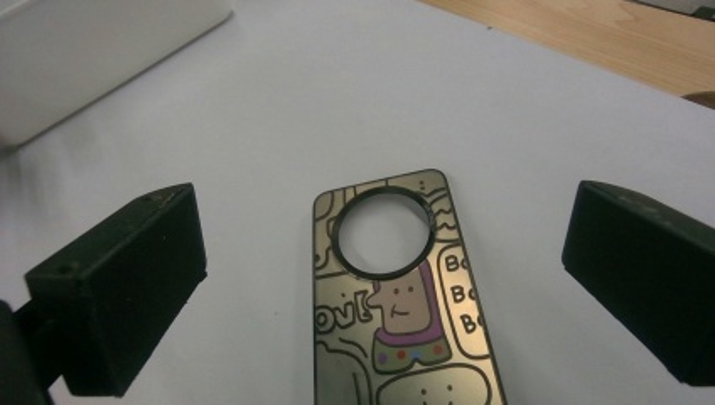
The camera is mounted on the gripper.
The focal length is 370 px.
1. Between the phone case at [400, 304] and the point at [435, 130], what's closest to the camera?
the phone case at [400, 304]
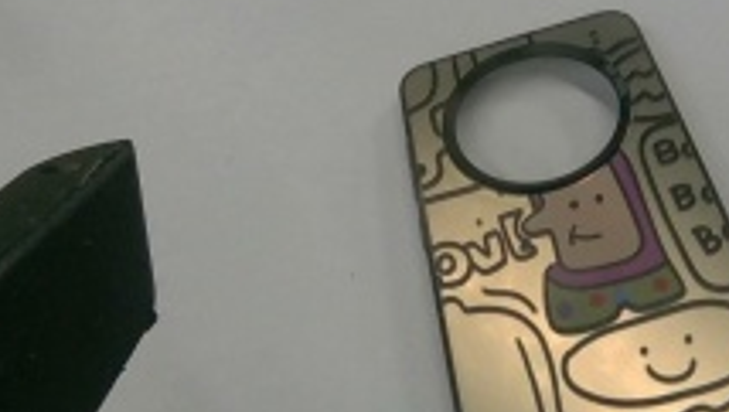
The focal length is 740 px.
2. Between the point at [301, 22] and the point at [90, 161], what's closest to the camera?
the point at [90, 161]
